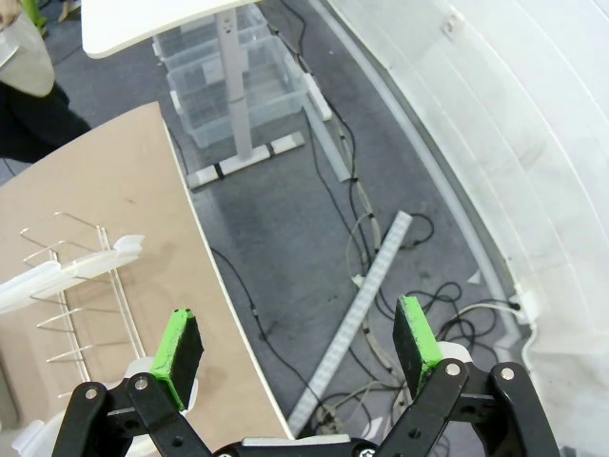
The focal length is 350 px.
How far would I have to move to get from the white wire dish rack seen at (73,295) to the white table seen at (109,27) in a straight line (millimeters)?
484 millimetres
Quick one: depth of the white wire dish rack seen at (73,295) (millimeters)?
370 millimetres
